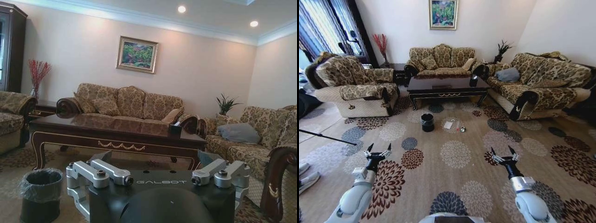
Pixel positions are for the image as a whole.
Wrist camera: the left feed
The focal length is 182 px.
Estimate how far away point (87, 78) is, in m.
3.649
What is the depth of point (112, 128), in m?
1.806
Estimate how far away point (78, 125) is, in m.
1.680
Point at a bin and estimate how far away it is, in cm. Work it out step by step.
Location: (41, 195)
Edges: (22, 195), (60, 195)
Apparent size = 60 - 22 = 38 px
True size ~ 21.3 cm
Depth = focal length * true size / apparent size = 182 * 21.3 / 38 = 102.0 cm
